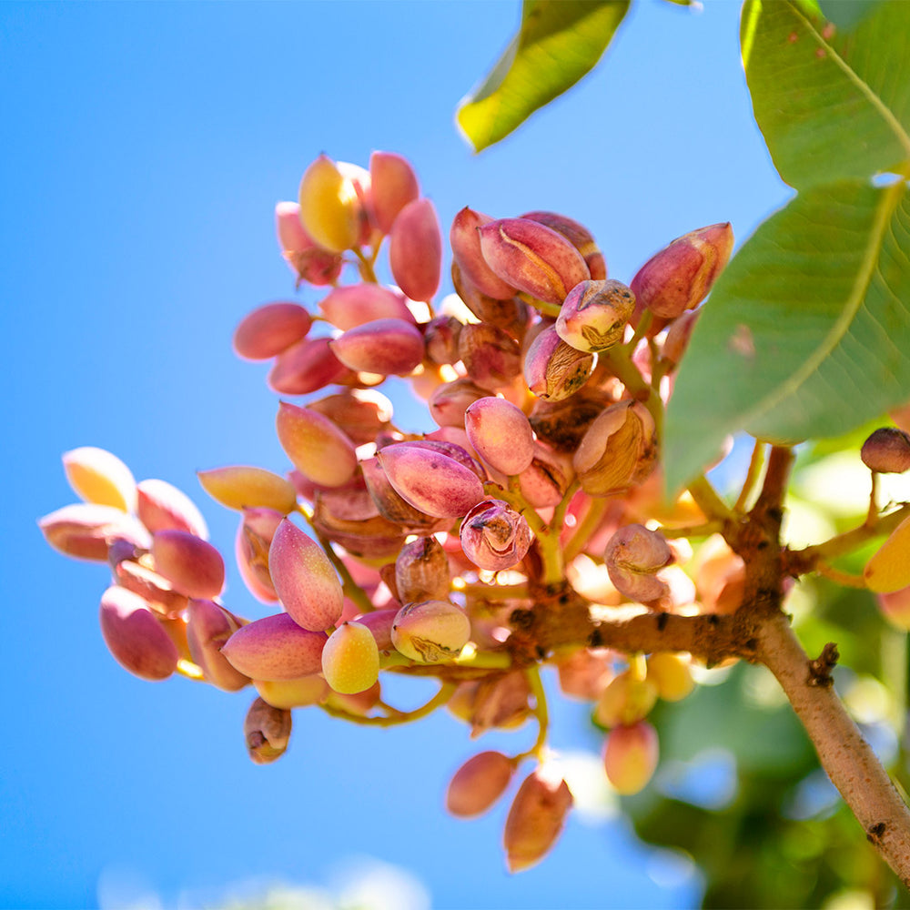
the pink pistachio nut @ (430,480)/the red-blushed pistachio @ (91,530) farther from lens = red-blushed pistachio
length estimate for the red-blushed pistachio @ (91,530) (centimetres) = 2
the pink pistachio nut @ (430,480) length (centimetres) = 2
distance between the red-blushed pistachio @ (91,530) and the pink pistachio nut @ (430,480) (centimetres) = 9
